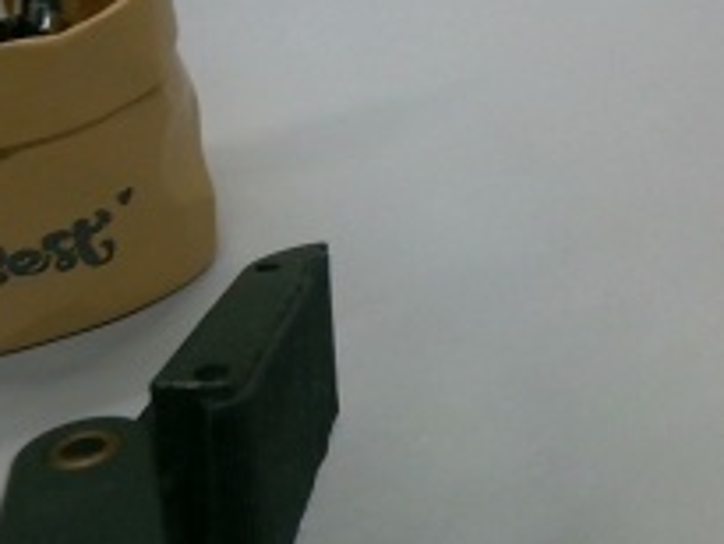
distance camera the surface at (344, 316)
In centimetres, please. Around 19.0 centimetres.
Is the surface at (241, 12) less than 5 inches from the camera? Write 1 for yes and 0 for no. 0
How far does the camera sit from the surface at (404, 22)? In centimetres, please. Around 27.4 centimetres.
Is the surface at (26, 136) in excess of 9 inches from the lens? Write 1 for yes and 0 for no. 0
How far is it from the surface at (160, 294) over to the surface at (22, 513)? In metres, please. Around 0.127 metres.
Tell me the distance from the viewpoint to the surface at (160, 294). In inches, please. Around 7.4 inches.
